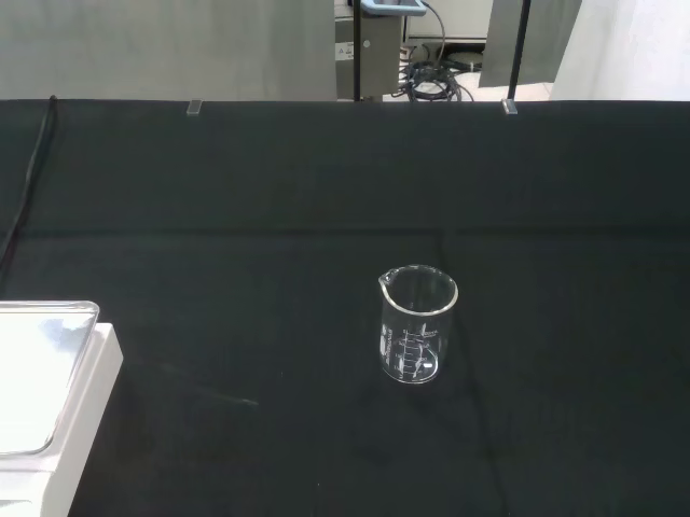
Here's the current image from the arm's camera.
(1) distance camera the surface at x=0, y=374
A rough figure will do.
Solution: 564 mm.
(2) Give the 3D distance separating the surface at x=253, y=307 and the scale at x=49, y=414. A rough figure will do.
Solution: 233 mm.
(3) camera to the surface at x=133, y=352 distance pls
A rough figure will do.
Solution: 657 mm.
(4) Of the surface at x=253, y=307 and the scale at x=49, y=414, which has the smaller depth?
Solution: The scale at x=49, y=414.
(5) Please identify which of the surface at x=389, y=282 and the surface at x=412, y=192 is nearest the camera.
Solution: The surface at x=389, y=282.
